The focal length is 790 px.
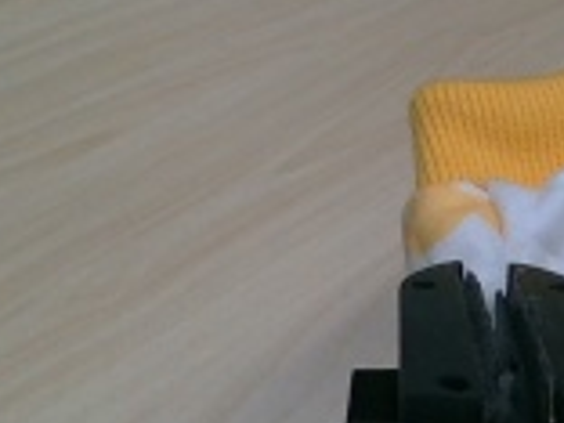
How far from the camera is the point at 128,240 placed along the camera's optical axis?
0.279 m

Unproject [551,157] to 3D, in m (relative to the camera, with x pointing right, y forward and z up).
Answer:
(0.041, 0.117, 0.009)

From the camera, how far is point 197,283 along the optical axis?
26.4cm

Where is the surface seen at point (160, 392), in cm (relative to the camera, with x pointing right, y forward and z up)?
(-3.5, 23.8, -5.4)

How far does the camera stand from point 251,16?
364mm

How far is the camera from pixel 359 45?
34.7cm

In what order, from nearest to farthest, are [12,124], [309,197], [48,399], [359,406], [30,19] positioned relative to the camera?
1. [359,406]
2. [48,399]
3. [309,197]
4. [12,124]
5. [30,19]

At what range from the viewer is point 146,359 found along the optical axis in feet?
0.805

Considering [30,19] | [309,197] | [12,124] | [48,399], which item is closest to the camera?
[48,399]

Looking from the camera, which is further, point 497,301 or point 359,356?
point 359,356

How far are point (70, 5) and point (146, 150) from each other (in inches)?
4.02

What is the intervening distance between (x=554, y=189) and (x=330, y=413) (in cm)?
13.6

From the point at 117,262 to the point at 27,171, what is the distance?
0.057 m

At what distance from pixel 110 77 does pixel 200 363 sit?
5.67 inches

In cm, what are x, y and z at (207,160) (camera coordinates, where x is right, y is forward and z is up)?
(-2.6, 30.3, 1.8)

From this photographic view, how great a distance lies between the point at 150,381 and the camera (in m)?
0.240

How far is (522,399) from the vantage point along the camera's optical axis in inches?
3.17

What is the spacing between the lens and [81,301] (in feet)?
0.860

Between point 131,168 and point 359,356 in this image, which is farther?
point 131,168

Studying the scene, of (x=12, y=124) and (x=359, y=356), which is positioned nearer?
(x=359, y=356)

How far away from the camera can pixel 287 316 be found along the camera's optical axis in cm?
25.3

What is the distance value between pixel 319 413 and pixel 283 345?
0.027m

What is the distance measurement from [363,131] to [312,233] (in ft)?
0.181
